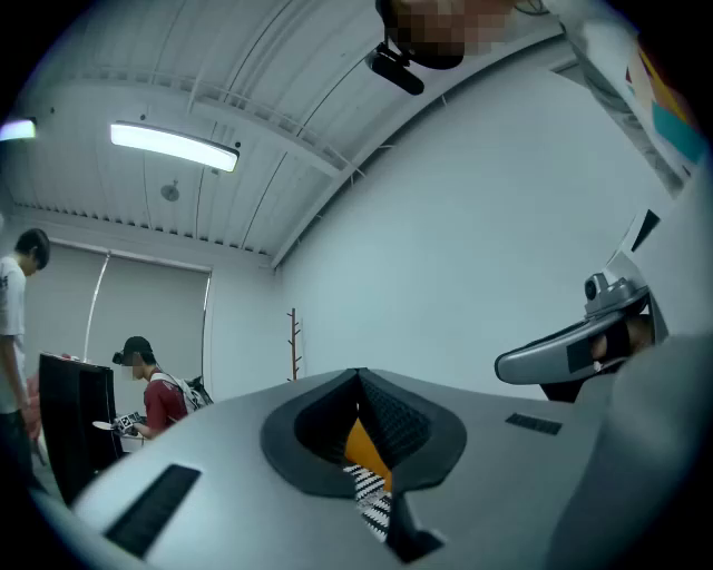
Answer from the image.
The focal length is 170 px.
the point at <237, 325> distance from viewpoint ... 202 cm.
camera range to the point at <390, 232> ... 120 cm.
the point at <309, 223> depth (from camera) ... 203 cm.
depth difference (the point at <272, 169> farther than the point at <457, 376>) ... 69 cm.
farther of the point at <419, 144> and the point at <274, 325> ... The point at <274, 325>.
